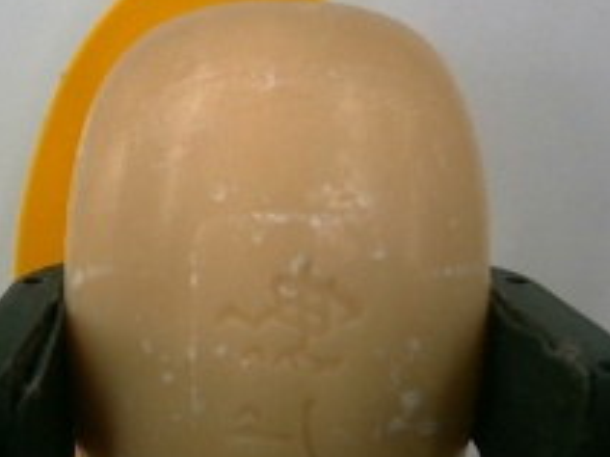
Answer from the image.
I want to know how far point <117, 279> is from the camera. About 7.4 cm.
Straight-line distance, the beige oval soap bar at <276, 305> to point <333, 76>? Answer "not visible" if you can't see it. About 2.8 cm.
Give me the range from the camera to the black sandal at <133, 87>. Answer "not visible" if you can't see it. not visible
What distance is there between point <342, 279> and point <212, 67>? About 2.9 cm.
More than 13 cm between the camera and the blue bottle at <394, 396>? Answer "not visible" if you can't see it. not visible
